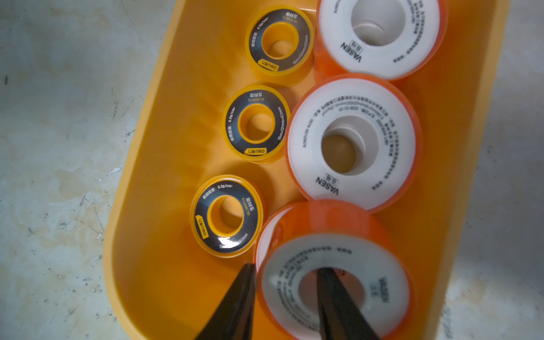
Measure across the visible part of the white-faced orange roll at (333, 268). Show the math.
Actual span: about 5.9 cm
Edges: (258, 271), (403, 267)
Apparent span = sqrt((403 - 258)^2 + (271 - 267)^2) = 145 px
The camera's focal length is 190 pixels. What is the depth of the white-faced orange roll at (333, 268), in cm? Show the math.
Distance = focal length * actual span / apparent span = 190 * 5.9 / 145 = 7.7 cm
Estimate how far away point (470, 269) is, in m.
0.138
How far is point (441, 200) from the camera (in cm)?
9.0
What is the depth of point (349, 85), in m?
0.102
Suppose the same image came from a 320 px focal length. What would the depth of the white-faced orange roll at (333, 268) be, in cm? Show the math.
Distance = focal length * actual span / apparent span = 320 * 5.9 / 145 = 13.0 cm
